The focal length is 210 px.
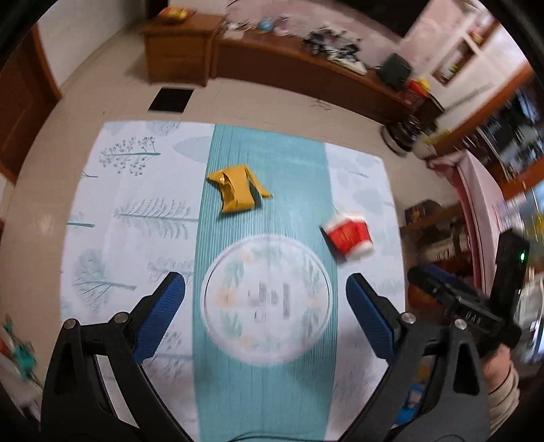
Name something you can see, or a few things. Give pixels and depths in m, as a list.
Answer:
- crumpled yellow wrapper (236, 192): 0.326 m
- table (112, 204): 0.283 m

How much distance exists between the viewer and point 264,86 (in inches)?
61.43

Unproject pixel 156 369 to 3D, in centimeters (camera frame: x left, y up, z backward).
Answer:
(17.2, -23.4, -22.1)

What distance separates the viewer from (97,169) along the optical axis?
289 millimetres

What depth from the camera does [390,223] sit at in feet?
1.418

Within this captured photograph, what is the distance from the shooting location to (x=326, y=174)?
1.386 ft

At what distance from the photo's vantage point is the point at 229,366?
25.6 cm

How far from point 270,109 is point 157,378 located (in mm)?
1666

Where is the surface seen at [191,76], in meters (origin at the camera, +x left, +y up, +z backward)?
(0.586, 1.057, -1.266)

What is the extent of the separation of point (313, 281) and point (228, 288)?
5.62 inches

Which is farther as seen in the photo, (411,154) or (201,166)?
(411,154)

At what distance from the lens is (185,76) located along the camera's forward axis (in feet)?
4.111

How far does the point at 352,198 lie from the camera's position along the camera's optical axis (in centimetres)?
42.3

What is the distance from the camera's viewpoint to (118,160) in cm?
30.8

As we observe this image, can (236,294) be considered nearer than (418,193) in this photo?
Yes

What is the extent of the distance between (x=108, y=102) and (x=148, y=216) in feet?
5.224

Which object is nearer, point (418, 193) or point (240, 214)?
point (240, 214)

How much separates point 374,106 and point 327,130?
2.104ft
